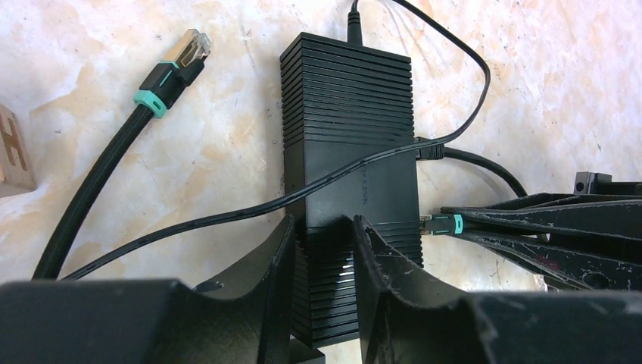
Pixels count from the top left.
Operator: What's the left-right separation from the fingertips to the wooden block seen at x=17, y=174? No need to be exact. Write numbers in words.
Robot: ten centimetres to the left
Operator: What's the left-right separation from the fingertips to the power adapter seen at x=346, y=81? No need to be exact. Write numbers in words.
Robot: one centimetre to the right
Operator: What's the left-right separation from the fingertips to the small connector seen at x=177, y=70? No need to be exact. Write numbers in words.
Robot: six centimetres to the left
Operator: Give me the depth of the small connector seen at x=177, y=70. No need to be exact. Write numbers in words.
Robot: thirteen centimetres
